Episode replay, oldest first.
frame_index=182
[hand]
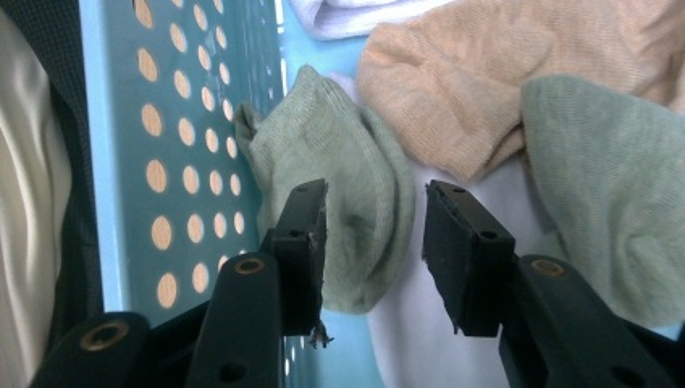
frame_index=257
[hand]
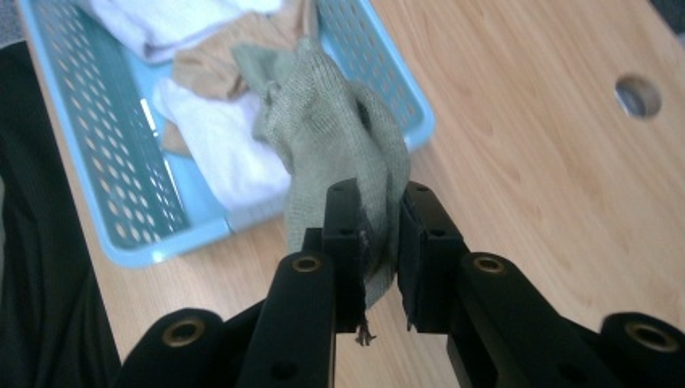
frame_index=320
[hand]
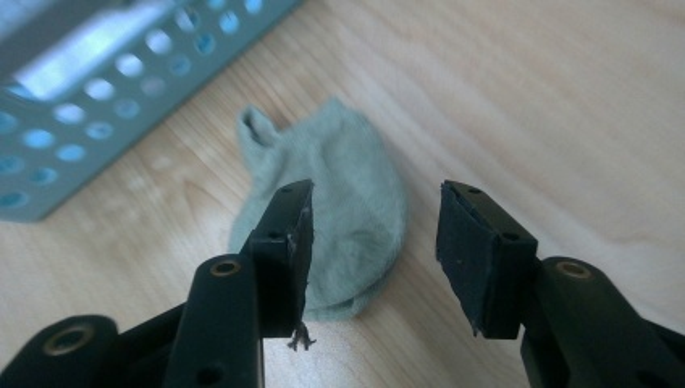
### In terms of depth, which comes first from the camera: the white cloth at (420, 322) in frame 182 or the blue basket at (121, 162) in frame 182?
the blue basket

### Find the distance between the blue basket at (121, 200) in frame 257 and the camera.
approx. 22.4 cm

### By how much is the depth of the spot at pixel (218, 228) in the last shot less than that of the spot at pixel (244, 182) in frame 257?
10.9 cm

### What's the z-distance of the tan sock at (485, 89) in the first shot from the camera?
approx. 13.0 cm

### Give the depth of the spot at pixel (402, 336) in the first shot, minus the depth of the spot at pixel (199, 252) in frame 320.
-2.8 cm

